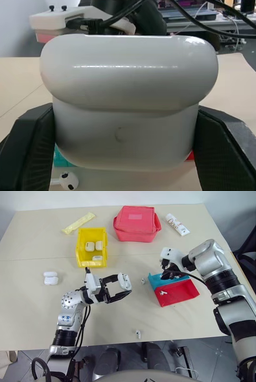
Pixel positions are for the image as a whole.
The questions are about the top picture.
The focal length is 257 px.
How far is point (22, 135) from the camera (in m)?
0.072
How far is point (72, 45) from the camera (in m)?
0.082
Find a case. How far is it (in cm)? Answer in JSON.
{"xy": [128, 101], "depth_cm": 7.7}
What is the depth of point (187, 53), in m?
0.076
